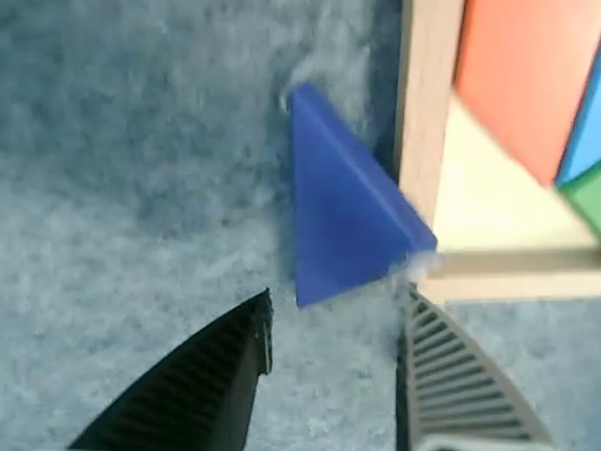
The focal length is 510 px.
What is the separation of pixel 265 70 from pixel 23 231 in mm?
82

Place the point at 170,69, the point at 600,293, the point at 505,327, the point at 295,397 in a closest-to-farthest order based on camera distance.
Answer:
the point at 170,69 → the point at 600,293 → the point at 505,327 → the point at 295,397

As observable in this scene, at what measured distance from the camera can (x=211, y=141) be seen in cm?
12.0

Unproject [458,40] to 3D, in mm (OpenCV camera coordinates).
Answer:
(30, -35, 98)

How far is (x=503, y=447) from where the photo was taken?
75 millimetres

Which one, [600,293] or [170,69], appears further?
[600,293]

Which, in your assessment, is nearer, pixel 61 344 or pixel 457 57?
pixel 457 57

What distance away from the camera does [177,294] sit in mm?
152

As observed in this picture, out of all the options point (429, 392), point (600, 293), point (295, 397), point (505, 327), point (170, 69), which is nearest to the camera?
point (429, 392)

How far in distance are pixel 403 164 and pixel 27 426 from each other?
0.600 feet

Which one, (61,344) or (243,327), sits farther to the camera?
(61,344)

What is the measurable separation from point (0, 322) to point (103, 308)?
0.118 ft

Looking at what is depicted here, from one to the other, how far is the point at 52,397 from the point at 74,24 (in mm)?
141

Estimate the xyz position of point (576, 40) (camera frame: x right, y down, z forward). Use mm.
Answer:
(51, -35, 96)

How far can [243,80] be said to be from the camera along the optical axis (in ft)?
0.364

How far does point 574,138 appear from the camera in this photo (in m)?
0.108

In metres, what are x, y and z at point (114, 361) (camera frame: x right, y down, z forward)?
(-0.063, 0.046, 0.174)

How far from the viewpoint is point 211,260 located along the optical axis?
144mm

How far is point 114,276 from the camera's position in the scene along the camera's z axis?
149mm

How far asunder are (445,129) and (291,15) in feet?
0.130

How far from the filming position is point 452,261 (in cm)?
13.7

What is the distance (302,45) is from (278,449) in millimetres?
163

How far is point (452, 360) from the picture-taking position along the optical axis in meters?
0.096
